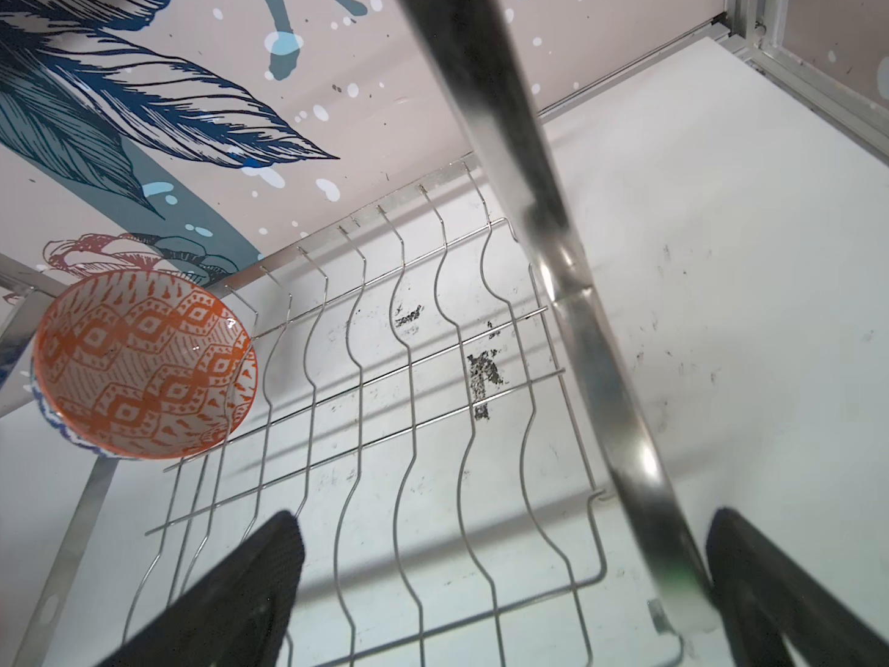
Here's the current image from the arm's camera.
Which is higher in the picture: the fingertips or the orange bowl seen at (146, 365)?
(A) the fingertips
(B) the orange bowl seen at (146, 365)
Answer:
(B)
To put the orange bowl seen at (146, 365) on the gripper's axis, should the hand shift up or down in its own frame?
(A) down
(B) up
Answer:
(A)
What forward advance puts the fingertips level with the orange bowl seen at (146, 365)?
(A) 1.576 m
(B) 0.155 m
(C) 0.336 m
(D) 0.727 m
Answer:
(B)
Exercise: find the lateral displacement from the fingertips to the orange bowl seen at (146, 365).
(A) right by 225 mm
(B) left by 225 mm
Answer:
(B)
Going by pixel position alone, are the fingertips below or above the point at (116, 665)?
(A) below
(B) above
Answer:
(B)
